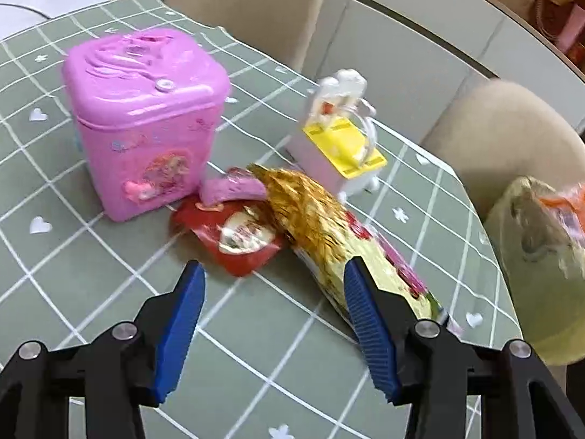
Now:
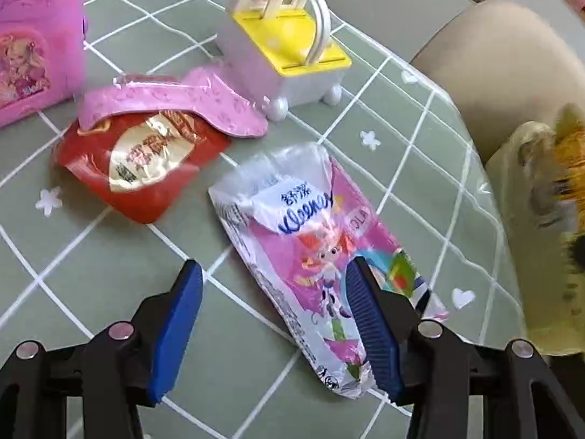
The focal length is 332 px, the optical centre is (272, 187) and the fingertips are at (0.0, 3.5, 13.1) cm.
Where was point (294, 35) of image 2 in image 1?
[348, 144]
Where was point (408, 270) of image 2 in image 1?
[434, 304]
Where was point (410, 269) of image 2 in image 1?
[435, 303]
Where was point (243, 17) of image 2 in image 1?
[310, 130]
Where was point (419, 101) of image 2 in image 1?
[431, 179]
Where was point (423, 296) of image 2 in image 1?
[445, 320]
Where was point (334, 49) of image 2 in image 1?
[375, 152]
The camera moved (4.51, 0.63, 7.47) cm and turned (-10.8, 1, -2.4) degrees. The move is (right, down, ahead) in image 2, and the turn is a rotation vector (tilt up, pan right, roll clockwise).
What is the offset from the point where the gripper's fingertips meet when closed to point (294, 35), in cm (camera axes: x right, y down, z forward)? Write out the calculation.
Match in image 1: (348, 144)
Lens distortion: significant, but it mostly cancels in the depth
With the camera's turn undone = (348, 144) rotated by (10.8, -1, 2.4) degrees = (348, 82)
Shift in x = 348 - 294 = 54 px
Pixels from centre = 348 - 272 = 76 px
Depth = (focal length * move right - pixels from centre * move ahead) / shift = (332 * 4.51 - 76 * 7.47) / 54 = (1497.32 - 567.72) / 54 = 929.6 / 54 = 17.2 cm
Right of the camera ≈ 1.2 cm
Down from the camera ≈ -8.5 cm
Offset = (right, down, depth) - fingertips = (1.2, -8.5, 17.2) - (0.0, 3.5, 13.1) = (1.2, -12.0, 4.1) cm
Between the fingers? no
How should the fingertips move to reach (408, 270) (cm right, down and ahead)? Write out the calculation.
Match in image 1: (434, 304)
Lens distortion: too large to triangulate
Depth by eye ≈ 14.5 cm
Right of the camera ≈ 6.5 cm
Down from the camera ≈ 4.0 cm
Offset = (right, down, depth) - fingertips = (6.5, 4.0, 14.5) - (0.0, 3.5, 13.1) = (6.5, 0.5, 1.4) cm
Between the fingers? no
